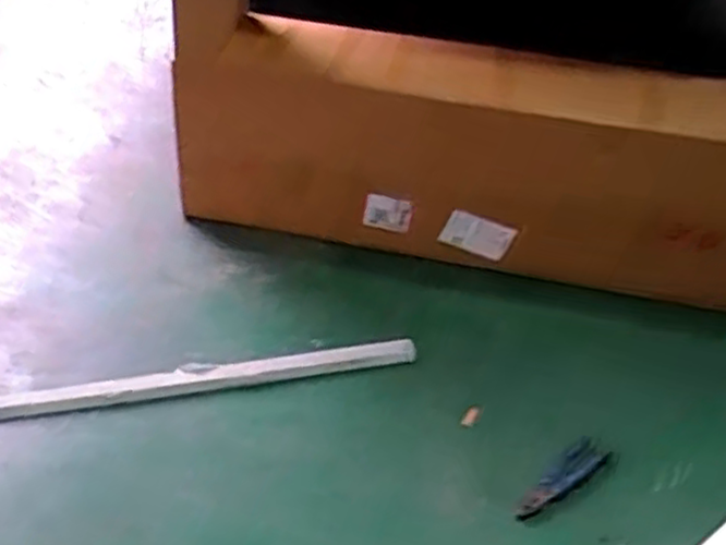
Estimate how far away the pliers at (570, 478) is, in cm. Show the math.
Edges: (518, 520), (598, 446)
Physical span across the line of sight: about 16.2 cm
Span in the image = sqrt((598 - 518)^2 + (520 - 446)^2) = 109 px
Focal length: about 820 px
Depth = focal length * physical span / span in the image = 820 * 16.2 / 109 = 121.9 cm
